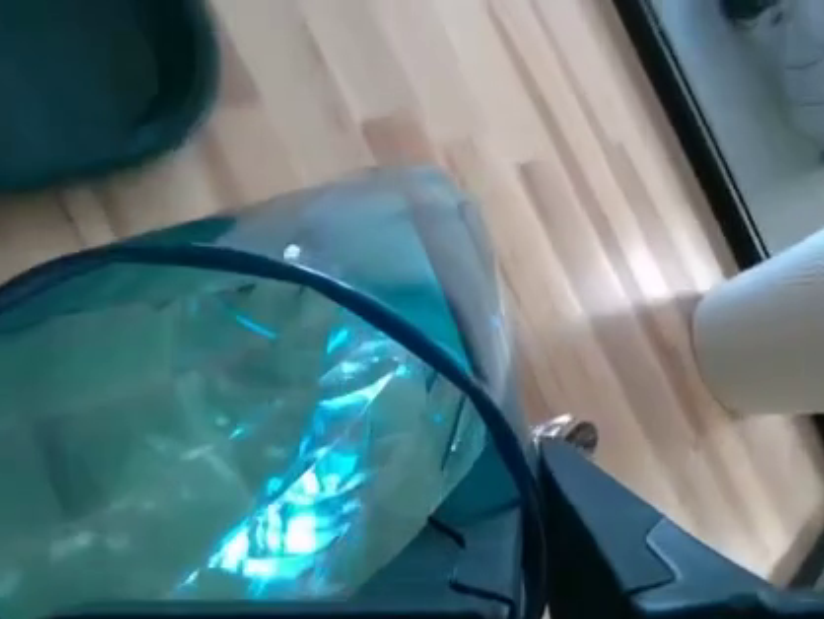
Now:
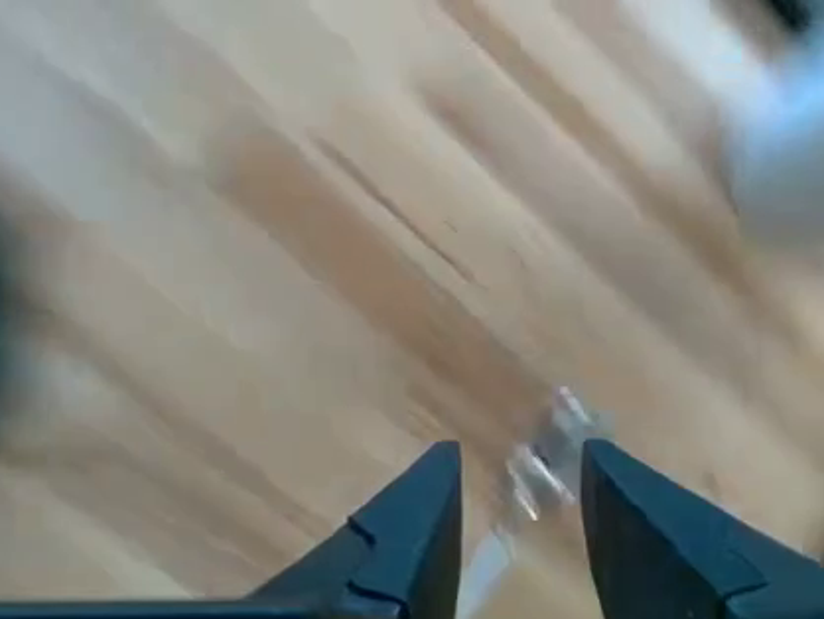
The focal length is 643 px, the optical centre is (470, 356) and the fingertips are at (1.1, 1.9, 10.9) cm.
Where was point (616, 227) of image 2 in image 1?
[635, 353]
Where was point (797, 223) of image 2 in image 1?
[744, 364]
